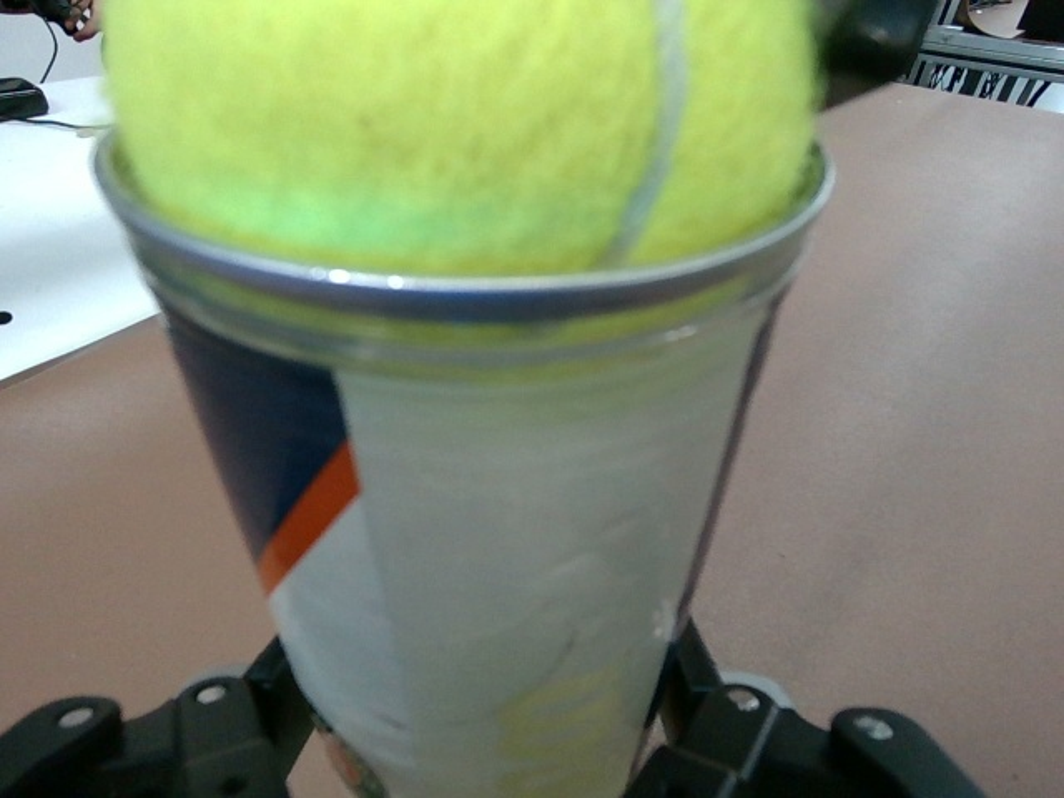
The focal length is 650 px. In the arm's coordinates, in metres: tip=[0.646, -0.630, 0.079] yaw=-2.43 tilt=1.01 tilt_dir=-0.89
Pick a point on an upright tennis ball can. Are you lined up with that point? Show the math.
Upright tennis ball can: at (532, 549)
Going straight down, the gripper lands at: (497, 780)
Offset right in the picture ≈ 0.006 m
Offset up in the picture ≈ -0.042 m (measured in the arm's xy plane; from this camera angle, the point appears above the landing spot)
Picture right, in the arm's axes = (cos(yaw), sin(yaw)) = (cos(-2.43), sin(-2.43)) = (-0.757, -0.653)
Picture up, in the arm's axes = (-sin(yaw), cos(yaw)) = (0.653, -0.757)
Move = offset right * picture right + offset up * picture up = 0.006 * (-0.757, -0.653) + (-0.042) * (0.653, -0.757) = (-0.032, 0.028) m
Goal = tip + move = (0.646, -0.630) + (-0.032, 0.028) = (0.614, -0.602) m
Distance to move = sqrt((-0.032)^2 + 0.028^2) = 0.043 m
Lined up (within 0.02 m)? 0.043 >= 0.02, so no
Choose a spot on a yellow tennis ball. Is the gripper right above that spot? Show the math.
Yellow tennis ball: at (448, 127)
Going straight down, the gripper lands at: (497, 780)
Offset right in the picture ≈ -0.002 m
Offset up in the picture ≈ -0.035 m (measured in the arm's xy plane; from this camera angle, the point appears above the landing spot)
Picture right, in the arm's axes = (cos(yaw), sin(yaw)) = (cos(-2.43), sin(-2.43)) = (-0.757, -0.653)
Picture up, in the arm's axes = (-sin(yaw), cos(yaw)) = (0.653, -0.757)
Move = offset right * picture right + offset up * picture up = -0.002 * (-0.757, -0.653) + (-0.035) * (0.653, -0.757) = (-0.021, 0.028) m
Goal = tip + move = (0.646, -0.630) + (-0.021, 0.028) = (0.625, -0.602) m
Distance to move = sqrt((-0.021)^2 + 0.028^2) = 0.035 m
Lined up (within 0.02 m)? 0.035 >= 0.02, so no
